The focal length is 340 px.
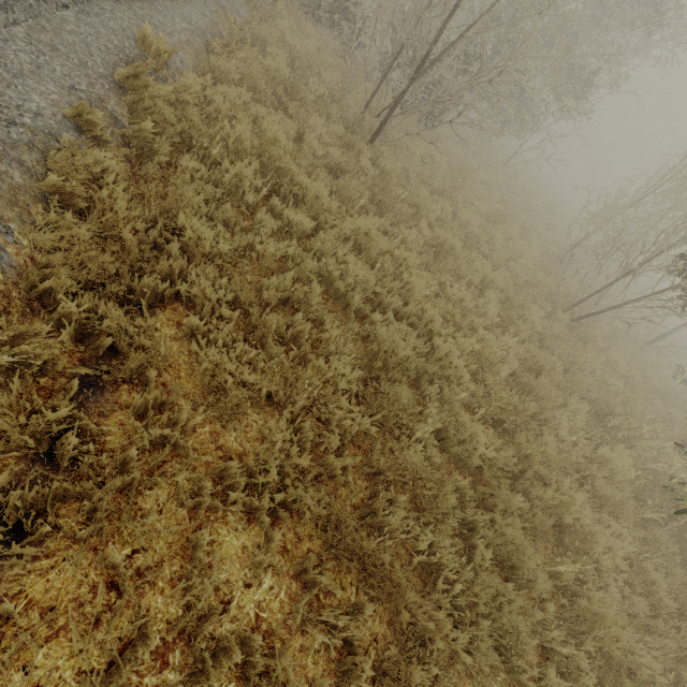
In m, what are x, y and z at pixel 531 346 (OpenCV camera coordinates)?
(4.17, 0.06, 7.60)

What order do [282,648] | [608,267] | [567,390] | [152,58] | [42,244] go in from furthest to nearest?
[608,267] > [567,390] > [152,58] > [42,244] > [282,648]

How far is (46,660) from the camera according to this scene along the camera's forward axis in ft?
6.15

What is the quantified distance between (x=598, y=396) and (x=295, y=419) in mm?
7593

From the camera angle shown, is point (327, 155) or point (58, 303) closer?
point (58, 303)

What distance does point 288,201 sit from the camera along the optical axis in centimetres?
544

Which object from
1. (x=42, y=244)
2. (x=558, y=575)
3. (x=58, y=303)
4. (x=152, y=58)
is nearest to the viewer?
(x=58, y=303)

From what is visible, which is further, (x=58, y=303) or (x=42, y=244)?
(x=42, y=244)

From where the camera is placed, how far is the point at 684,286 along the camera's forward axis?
753cm

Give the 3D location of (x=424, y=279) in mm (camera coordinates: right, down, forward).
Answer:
(1449, -1142, 6141)

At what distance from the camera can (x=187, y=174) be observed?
407 centimetres

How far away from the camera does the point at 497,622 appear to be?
10.8ft

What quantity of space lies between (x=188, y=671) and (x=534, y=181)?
30141 millimetres

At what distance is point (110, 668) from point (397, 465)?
8.22 ft

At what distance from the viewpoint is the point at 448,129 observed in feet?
50.6

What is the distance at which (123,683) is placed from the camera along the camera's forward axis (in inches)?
71.5

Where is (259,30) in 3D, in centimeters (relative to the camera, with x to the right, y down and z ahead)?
(-196, -727, 798)

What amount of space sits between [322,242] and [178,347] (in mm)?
2786

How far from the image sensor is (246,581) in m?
2.57

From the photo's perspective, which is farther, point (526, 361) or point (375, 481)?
point (526, 361)

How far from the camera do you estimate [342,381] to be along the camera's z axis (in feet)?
11.3

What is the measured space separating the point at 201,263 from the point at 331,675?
3671mm

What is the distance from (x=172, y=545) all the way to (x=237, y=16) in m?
10.9
